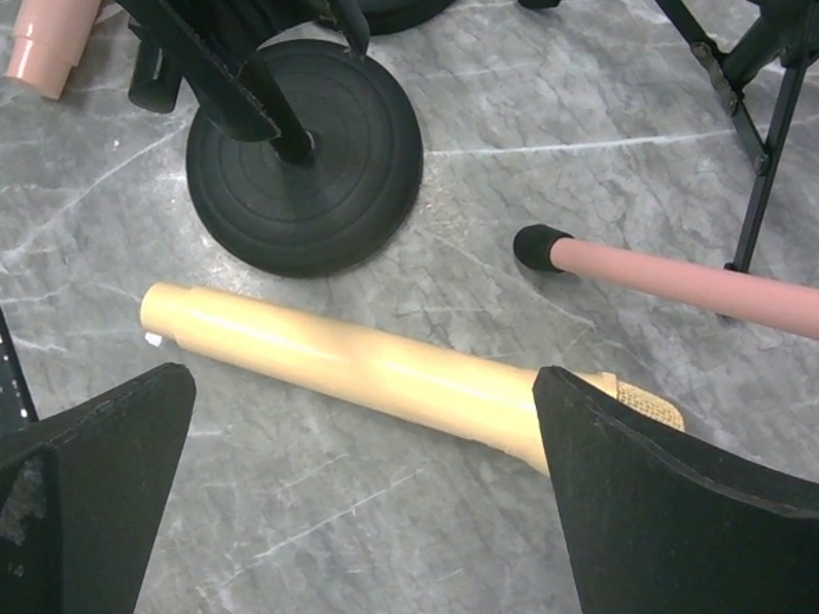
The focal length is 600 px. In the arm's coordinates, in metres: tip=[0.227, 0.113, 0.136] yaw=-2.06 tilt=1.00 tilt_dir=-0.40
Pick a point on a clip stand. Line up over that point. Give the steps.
Clip stand: pixel (769, 40)
Going straight down, the gripper lands at: (402, 381)
Gap right in the image ≈ 0.139 m
Gap up in the image ≈ 0.124 m
Image right, in the arm's axes = (cos(yaw), sin(yaw)) = (cos(-2.06), sin(-2.06)) = (-0.470, -0.883)
Image up, in the arm's axes = (-sin(yaw), cos(yaw)) = (0.883, -0.470)
Move = gap right * image right + gap up * image up = 0.139 * (-0.470, -0.883) + 0.124 * (0.883, -0.470) = (0.044, -0.181) m
Goal = tip + move = (0.227, 0.113) + (0.044, -0.181) = (0.271, -0.068) m
Length of the move = sqrt(0.044^2 + (-0.181)^2) = 0.186 m
Lined up to begin with (within 0.02 m)? 0.186 >= 0.02, so no
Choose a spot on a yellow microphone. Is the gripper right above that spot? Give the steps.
Yellow microphone: pixel (458, 392)
Going straight down, the gripper lands at: (402, 381)
Gap right in the image ≈ 0.024 m
Gap up in the image ≈ -0.004 m
Image right, in the arm's axes = (cos(yaw), sin(yaw)) = (cos(-2.06), sin(-2.06)) = (-0.470, -0.883)
Image up, in the arm's axes = (-sin(yaw), cos(yaw)) = (0.883, -0.470)
Move = gap right * image right + gap up * image up = 0.024 * (-0.470, -0.883) + (-0.004) * (0.883, -0.470) = (-0.015, -0.019) m
Goal = tip + move = (0.227, 0.113) + (-0.015, -0.019) = (0.212, 0.094) m
Length of the move = sqrt((-0.015)^2 + (-0.019)^2) = 0.024 m
Lined up (within 0.02 m)? 0.024 >= 0.02, so no
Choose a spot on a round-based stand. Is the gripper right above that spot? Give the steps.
Round-based stand: pixel (303, 217)
Going straight down, the gripper lands at: (402, 381)
Gap right in the image ≈ -0.046 m
Gap up in the image ≈ 0.074 m
Image right, in the arm's axes = (cos(yaw), sin(yaw)) = (cos(-2.06), sin(-2.06)) = (-0.470, -0.883)
Image up, in the arm's axes = (-sin(yaw), cos(yaw)) = (0.883, -0.470)
Move = gap right * image right + gap up * image up = -0.046 * (-0.470, -0.883) + 0.074 * (0.883, -0.470) = (0.087, 0.006) m
Goal = tip + move = (0.227, 0.113) + (0.087, 0.006) = (0.314, 0.119) m
Length of the move = sqrt(0.087^2 + 0.006^2) = 0.087 m
Lined up (within 0.02 m)? 0.087 >= 0.02, so no
